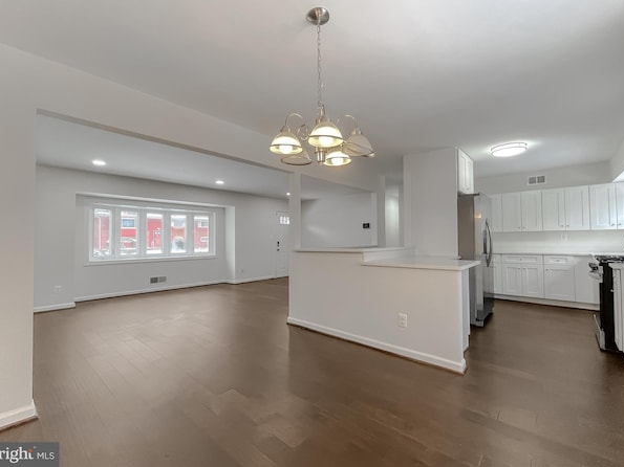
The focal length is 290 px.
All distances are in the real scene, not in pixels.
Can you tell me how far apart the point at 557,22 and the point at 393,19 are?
99 centimetres

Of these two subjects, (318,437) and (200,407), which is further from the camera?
(200,407)

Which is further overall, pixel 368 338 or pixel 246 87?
pixel 368 338

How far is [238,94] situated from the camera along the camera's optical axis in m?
2.61

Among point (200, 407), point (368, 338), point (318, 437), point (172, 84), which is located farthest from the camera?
point (368, 338)

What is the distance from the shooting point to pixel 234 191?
7623mm

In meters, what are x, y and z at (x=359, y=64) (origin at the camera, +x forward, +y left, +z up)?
(2.13, -0.35, 1.26)

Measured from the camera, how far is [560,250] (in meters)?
5.20

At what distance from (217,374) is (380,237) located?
411 centimetres

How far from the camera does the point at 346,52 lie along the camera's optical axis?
1.99 meters

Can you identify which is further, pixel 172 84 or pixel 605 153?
pixel 605 153

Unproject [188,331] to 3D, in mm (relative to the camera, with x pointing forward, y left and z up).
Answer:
(3796, 1612, -1280)

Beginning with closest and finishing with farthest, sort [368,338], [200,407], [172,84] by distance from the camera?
[200,407], [172,84], [368,338]

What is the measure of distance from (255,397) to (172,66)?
2.59m

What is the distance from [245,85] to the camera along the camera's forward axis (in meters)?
2.46

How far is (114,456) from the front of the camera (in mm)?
1631

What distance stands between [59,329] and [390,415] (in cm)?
442

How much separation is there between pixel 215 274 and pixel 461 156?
6374 millimetres

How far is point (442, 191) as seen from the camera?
4149 millimetres

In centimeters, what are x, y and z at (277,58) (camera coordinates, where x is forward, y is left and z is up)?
(207, 25, 126)

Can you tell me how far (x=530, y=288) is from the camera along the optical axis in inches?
198

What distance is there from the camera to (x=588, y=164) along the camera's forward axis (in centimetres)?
497

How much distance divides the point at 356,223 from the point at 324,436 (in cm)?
600
